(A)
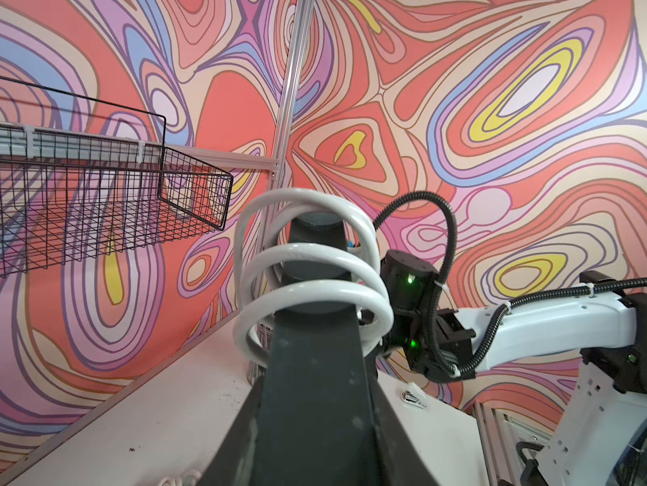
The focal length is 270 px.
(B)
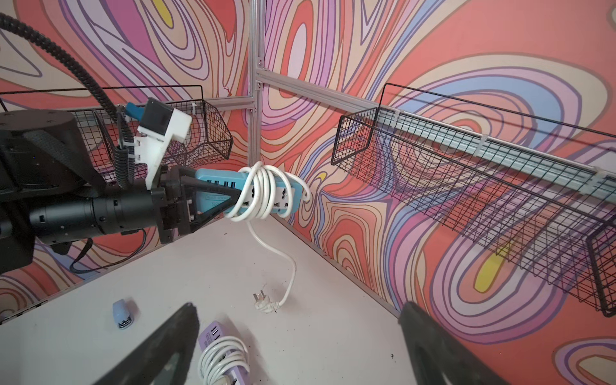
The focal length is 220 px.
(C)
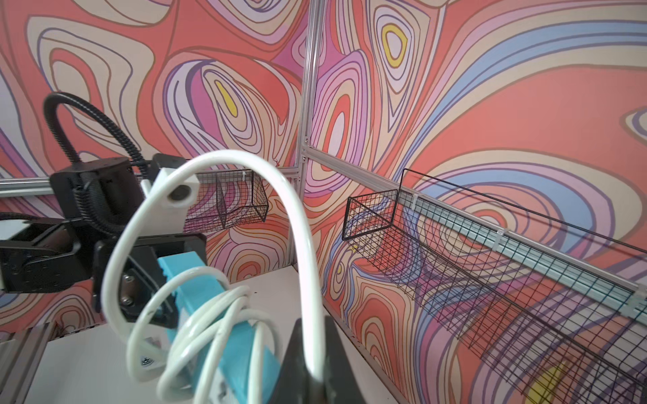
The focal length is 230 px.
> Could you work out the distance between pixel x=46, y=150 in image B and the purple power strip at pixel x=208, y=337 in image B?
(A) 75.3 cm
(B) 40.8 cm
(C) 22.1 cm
B
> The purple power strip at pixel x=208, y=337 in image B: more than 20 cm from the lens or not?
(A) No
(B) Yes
B
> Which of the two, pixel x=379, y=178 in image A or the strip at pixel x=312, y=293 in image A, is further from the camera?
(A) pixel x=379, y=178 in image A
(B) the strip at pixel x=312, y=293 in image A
A
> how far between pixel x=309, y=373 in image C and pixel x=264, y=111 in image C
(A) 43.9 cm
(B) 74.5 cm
B
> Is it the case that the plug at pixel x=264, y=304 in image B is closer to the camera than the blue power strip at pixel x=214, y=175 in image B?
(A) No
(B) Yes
A
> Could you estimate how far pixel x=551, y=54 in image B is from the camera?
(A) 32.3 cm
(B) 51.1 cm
A
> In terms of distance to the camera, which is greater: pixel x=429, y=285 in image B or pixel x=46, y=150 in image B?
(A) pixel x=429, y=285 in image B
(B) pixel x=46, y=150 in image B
A
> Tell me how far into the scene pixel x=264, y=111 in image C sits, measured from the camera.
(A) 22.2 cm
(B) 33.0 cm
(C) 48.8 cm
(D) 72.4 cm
D
